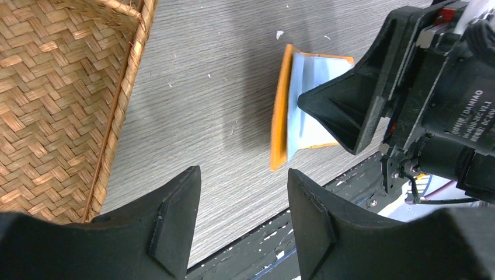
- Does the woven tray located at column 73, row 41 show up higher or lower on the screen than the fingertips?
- Higher.
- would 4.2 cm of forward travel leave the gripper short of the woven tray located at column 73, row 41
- Yes.
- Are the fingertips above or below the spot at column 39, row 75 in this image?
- Below.
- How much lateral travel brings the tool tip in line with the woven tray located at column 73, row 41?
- Left by 111 mm.
